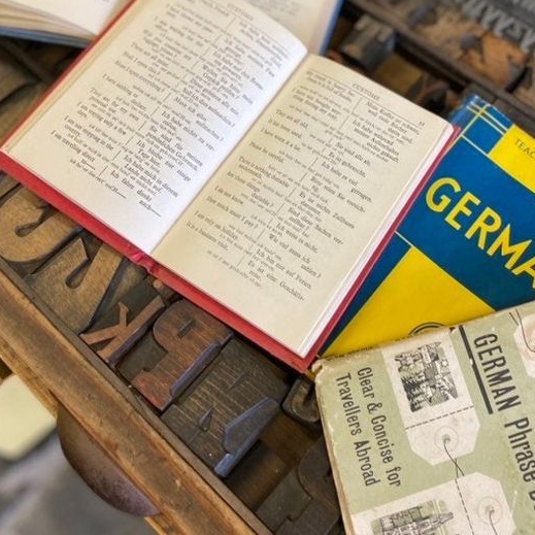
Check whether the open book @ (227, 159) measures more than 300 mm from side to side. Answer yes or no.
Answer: no
